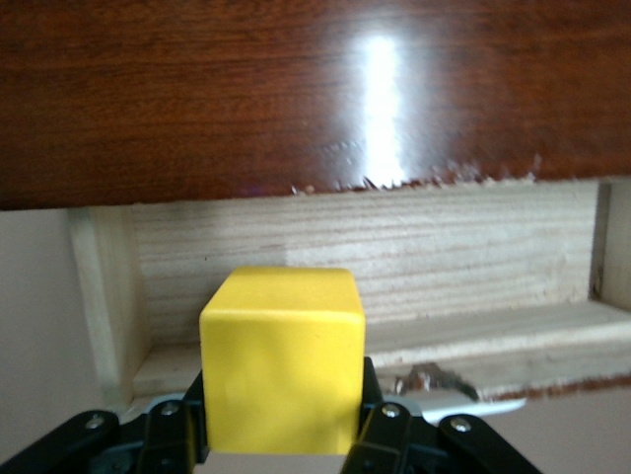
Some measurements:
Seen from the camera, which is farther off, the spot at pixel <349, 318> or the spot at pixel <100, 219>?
The spot at pixel <100, 219>.
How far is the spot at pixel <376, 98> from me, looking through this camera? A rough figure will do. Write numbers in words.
Fourteen centimetres.
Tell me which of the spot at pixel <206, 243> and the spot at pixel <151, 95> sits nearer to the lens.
The spot at pixel <151, 95>.
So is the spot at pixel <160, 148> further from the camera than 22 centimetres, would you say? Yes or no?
No.
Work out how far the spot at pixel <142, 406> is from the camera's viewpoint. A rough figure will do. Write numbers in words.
Nineteen centimetres.
